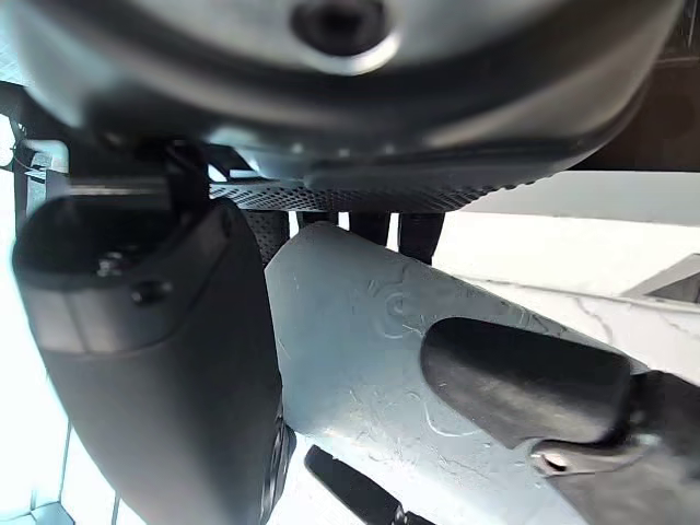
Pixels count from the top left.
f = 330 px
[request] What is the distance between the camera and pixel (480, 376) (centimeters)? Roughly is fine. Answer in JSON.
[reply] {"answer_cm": 6}
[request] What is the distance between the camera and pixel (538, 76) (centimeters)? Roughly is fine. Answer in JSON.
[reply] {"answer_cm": 5}
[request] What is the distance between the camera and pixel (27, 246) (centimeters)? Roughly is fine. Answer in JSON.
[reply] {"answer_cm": 4}
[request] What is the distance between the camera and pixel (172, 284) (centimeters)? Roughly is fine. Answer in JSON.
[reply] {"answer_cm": 5}
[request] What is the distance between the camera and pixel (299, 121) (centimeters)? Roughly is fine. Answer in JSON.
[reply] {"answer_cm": 5}
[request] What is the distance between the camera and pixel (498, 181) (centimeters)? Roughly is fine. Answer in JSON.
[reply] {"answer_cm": 6}
